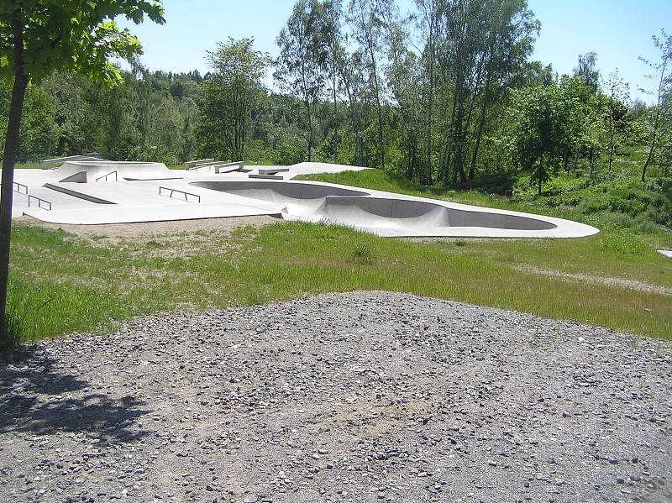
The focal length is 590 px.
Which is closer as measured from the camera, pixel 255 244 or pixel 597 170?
pixel 255 244

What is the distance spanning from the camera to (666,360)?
641 cm

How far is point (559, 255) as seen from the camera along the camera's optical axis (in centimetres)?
1476

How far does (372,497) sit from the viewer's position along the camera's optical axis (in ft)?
11.6

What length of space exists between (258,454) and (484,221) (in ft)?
60.5

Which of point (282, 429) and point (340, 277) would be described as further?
point (340, 277)

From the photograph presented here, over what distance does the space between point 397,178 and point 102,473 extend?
2977 centimetres

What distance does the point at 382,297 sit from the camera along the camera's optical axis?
854 centimetres

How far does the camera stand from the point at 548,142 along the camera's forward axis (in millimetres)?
27156

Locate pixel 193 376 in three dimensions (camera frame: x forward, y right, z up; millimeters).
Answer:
(5375, -1306, -1148)

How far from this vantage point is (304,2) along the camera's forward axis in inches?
1615

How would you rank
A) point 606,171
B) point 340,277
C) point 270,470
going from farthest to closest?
1. point 606,171
2. point 340,277
3. point 270,470

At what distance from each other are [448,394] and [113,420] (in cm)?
275

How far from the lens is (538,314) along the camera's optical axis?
830 centimetres

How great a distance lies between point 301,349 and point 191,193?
16538 millimetres

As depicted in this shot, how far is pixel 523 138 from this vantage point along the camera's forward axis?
27.6 metres

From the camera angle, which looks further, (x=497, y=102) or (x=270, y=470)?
(x=497, y=102)

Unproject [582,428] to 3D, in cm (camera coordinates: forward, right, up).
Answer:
(453, 191, -137)

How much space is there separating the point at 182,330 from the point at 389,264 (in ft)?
19.7

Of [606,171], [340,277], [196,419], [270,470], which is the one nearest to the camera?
[270,470]

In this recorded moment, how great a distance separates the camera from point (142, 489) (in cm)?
349

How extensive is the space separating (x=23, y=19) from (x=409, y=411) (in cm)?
489

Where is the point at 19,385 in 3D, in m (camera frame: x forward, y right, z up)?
(4.99, -2.69, -1.14)
